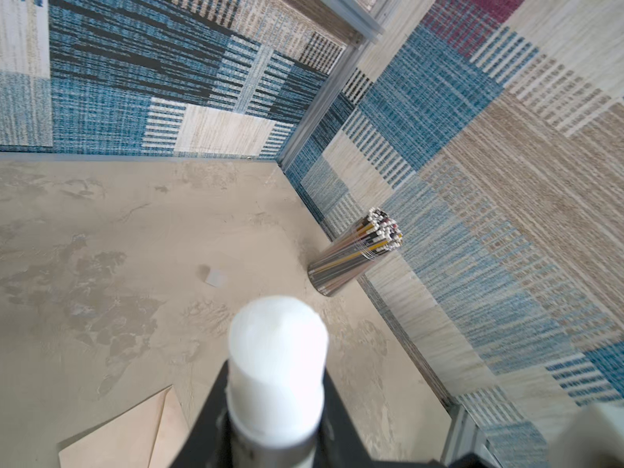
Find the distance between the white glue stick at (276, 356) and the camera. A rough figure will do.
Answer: 59 mm.
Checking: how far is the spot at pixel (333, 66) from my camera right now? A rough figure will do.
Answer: 663 mm.
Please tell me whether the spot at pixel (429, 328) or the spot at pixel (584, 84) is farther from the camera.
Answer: The spot at pixel (429, 328).
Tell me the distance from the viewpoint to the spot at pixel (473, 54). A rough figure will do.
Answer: 529 mm.
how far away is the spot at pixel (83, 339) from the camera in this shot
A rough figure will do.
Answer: 270 mm.
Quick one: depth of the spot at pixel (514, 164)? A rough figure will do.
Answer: 524 mm.
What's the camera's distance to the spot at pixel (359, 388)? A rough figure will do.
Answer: 490 mm.
